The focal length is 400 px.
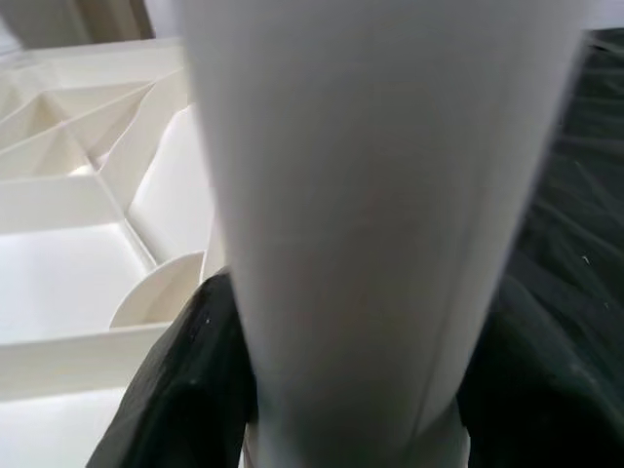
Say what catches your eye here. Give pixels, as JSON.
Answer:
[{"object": "leg", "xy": [370, 195]}]

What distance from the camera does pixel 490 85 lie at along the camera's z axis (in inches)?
2.71

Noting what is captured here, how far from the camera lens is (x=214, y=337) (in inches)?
2.41

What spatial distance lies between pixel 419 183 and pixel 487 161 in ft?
0.100

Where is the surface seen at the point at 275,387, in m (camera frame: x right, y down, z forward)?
(-0.006, 0.025, 0.061)

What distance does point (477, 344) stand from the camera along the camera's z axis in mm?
60

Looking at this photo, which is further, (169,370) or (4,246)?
(4,246)

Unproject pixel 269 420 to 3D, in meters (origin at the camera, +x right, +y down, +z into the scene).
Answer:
(-0.007, 0.032, 0.066)

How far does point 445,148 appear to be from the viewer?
60 mm

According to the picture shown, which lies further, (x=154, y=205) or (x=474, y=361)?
(x=154, y=205)

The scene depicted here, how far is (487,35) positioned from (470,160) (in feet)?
0.066

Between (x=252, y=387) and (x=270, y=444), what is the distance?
12 millimetres

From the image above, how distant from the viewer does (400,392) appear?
5.6 centimetres

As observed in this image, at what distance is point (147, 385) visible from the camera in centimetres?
5.8

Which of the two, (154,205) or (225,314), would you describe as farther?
(154,205)

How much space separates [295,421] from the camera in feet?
0.205

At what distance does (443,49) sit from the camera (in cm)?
5.3
